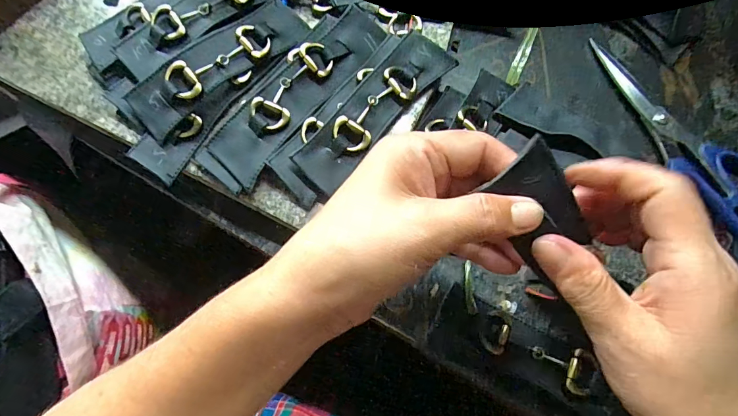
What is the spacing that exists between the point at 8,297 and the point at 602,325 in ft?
1.286

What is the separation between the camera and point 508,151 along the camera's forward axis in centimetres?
18.1

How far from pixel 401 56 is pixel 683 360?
230 millimetres

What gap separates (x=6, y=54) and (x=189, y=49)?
0.144 m

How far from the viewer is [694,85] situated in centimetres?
30.5

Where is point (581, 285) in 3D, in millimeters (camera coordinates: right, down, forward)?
(91, 33, 169)

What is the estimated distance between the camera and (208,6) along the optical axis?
281mm

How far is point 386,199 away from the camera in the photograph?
163 mm

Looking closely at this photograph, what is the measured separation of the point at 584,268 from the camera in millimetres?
168

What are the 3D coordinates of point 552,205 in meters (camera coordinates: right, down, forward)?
(0.083, -0.001, 0.178)

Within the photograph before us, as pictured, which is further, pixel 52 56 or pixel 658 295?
pixel 52 56

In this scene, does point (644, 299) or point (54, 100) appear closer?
point (644, 299)

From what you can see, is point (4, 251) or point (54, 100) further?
point (4, 251)

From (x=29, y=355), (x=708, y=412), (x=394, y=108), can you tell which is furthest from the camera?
(x=29, y=355)

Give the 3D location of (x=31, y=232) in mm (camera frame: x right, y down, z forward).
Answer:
(-282, 20, 329)

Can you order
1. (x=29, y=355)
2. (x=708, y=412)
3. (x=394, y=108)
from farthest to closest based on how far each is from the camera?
(x=29, y=355) → (x=394, y=108) → (x=708, y=412)

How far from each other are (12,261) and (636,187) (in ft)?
1.374

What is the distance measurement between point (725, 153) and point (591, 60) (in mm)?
114

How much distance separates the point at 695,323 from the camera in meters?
0.151

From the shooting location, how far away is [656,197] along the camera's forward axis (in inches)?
6.58

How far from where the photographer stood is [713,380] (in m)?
0.150

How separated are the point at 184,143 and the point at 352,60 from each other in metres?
0.130

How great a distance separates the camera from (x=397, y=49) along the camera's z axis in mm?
276
